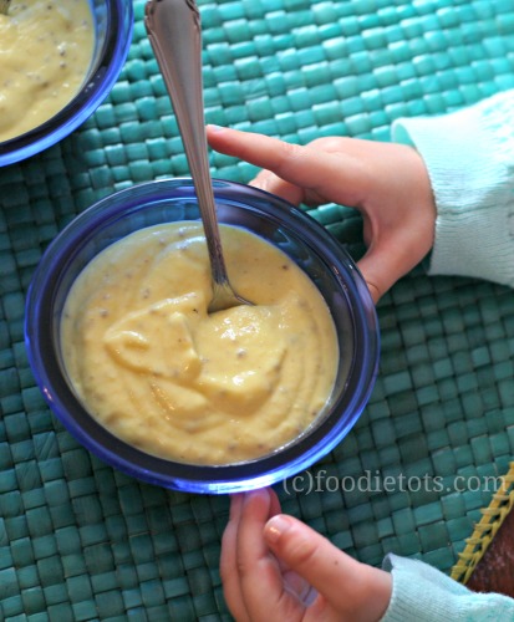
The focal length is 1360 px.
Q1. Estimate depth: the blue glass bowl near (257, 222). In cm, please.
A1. 46.7 cm

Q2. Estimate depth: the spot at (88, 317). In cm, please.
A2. 44.2 cm

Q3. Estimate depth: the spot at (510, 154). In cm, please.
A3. 50.5 cm

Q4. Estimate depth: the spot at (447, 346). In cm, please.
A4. 50.6 cm

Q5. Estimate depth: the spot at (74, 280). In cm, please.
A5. 44.9 cm

